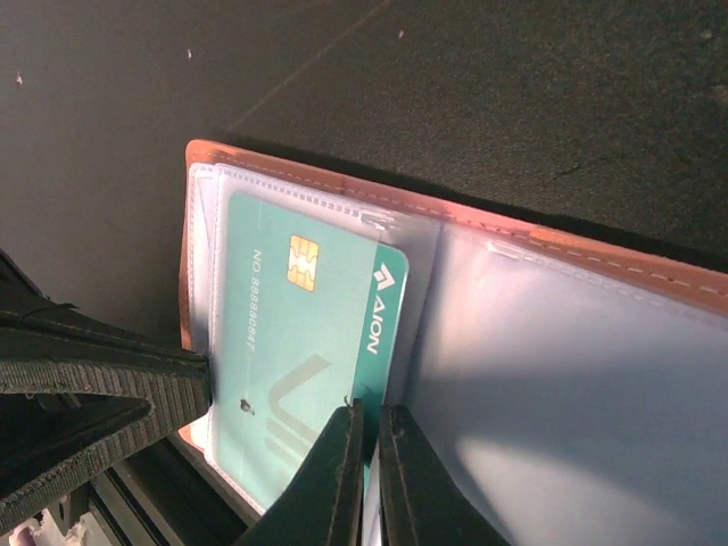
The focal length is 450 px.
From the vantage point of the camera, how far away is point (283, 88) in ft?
0.37

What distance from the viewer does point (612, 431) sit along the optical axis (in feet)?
0.24

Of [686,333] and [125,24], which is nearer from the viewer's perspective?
[686,333]

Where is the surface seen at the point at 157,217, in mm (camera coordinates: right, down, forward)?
(-72, -20, 159)

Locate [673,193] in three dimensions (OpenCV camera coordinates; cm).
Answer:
(4.7, -1.2, 6.5)

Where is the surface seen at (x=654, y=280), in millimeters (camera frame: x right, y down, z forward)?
(44, 1, 66)

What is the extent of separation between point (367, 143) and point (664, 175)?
2.21 inches

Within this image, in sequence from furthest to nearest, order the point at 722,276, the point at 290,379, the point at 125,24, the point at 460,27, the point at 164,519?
the point at 164,519 > the point at 125,24 > the point at 290,379 > the point at 460,27 > the point at 722,276

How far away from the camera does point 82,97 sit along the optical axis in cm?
18.5

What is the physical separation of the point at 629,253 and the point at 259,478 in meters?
0.11

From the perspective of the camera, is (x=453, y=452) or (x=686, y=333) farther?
(x=453, y=452)

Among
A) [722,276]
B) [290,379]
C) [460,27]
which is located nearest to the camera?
[722,276]

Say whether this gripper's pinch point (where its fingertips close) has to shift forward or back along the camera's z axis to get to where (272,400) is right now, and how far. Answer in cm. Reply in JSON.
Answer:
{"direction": "forward", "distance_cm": 1.8}

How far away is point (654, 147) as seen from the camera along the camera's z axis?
0.216ft

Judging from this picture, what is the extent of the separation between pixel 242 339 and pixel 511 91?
85mm

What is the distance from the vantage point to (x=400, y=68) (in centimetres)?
9.1

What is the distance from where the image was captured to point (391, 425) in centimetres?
7.9

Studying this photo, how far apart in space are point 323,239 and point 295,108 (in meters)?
0.04

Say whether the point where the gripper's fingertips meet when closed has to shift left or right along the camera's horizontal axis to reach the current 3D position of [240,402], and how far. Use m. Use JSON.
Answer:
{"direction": "left", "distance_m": 0.036}

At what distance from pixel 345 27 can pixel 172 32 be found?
73mm

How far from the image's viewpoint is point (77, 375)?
112mm

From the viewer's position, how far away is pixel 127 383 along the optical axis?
118mm

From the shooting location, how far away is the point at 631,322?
6.8 centimetres

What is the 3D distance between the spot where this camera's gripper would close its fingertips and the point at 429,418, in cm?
1.2

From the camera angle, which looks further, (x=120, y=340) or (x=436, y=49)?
(x=120, y=340)

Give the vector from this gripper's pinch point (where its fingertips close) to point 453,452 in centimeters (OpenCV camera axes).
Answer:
(1.7, 0.4, -0.4)

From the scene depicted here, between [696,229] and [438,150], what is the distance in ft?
0.15
